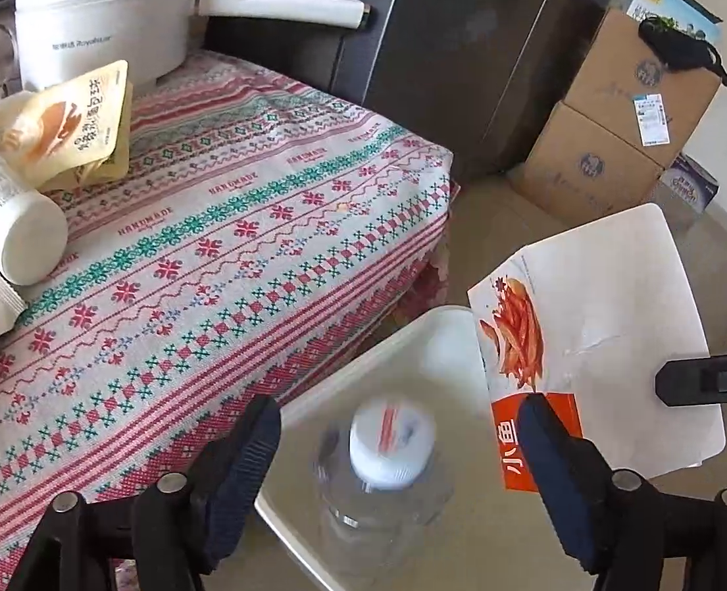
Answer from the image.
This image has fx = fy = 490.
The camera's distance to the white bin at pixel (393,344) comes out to 283 millimeters.
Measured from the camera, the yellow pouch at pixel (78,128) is 225 millimeters away.
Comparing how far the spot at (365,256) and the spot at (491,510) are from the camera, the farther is the spot at (491,510).
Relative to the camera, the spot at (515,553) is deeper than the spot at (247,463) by 187 millimeters.
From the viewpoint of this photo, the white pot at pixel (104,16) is 256 millimeters away.
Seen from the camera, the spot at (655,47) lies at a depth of 636 millimeters.
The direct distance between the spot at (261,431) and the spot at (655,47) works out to 1076 millimeters.
